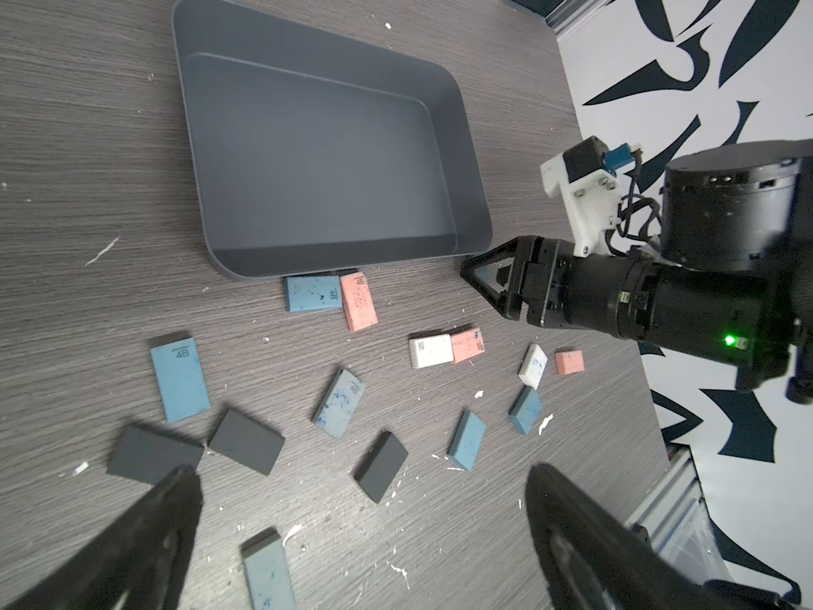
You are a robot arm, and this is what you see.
In the approach direction, what's the distance between the fingertips and the dark eraser at [379, 464]? Answer: 122mm
Give the fingertip-relative position of the storage box at [466, 175], gripper frame. Answer: right 118mm, then up 29mm, then forward 317mm
What lateral offset separates the dark eraser at [379, 464] from the gripper's fingertips? Answer: right 18mm
